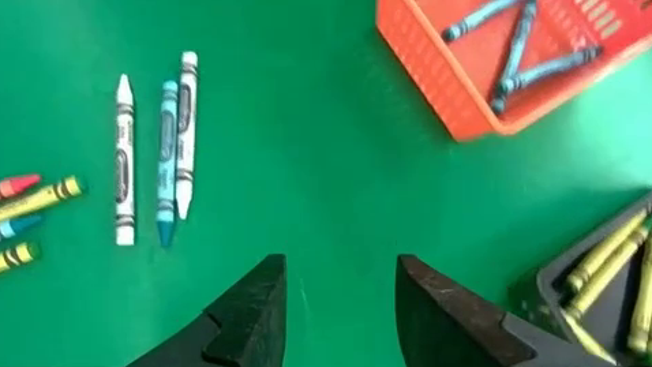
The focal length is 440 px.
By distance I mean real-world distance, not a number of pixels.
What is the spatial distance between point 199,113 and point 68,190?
7.8 centimetres

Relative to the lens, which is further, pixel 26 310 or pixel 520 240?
pixel 520 240

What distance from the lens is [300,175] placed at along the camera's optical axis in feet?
0.81

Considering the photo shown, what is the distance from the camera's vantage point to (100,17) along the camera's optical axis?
0.824 feet

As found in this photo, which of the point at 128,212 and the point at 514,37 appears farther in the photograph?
the point at 514,37

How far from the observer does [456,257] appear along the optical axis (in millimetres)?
249

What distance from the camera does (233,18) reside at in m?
0.26

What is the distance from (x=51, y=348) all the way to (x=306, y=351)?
124mm

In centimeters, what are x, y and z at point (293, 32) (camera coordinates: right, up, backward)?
(-1.9, 9.0, -26.8)

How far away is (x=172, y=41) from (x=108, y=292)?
0.14 meters

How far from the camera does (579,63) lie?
11.10 inches

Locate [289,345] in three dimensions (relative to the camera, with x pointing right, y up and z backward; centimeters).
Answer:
(-1.9, -8.3, -22.3)

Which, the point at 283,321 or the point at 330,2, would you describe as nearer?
the point at 283,321

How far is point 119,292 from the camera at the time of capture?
21.6cm

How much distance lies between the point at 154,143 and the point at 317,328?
0.430 ft

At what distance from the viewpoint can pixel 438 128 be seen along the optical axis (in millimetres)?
267

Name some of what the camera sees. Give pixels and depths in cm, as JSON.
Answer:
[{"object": "black tray", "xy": [614, 309], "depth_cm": 25.2}, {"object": "white-and-blue crayon group", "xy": [167, 156], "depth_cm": 23.0}]

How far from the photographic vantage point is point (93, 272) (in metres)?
0.22
